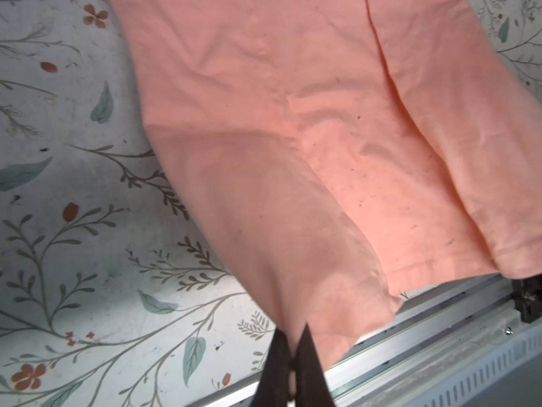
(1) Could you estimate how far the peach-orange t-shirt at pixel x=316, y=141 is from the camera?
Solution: 18.8 centimeters
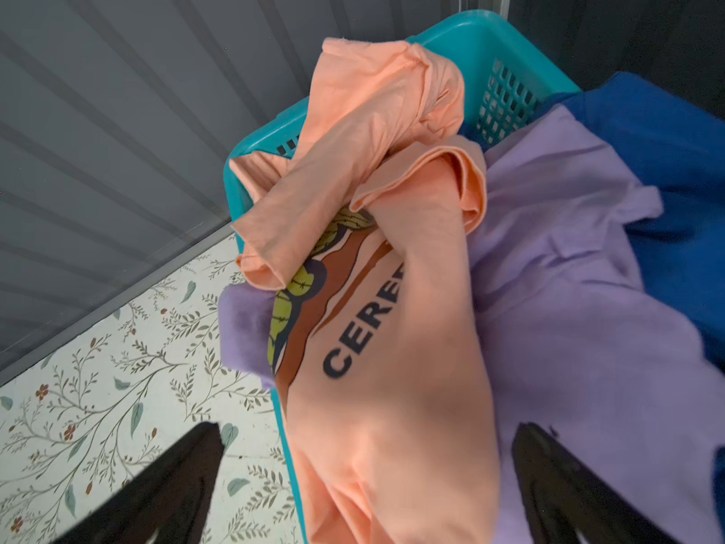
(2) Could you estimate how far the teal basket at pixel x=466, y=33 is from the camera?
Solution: 25.3 centimeters
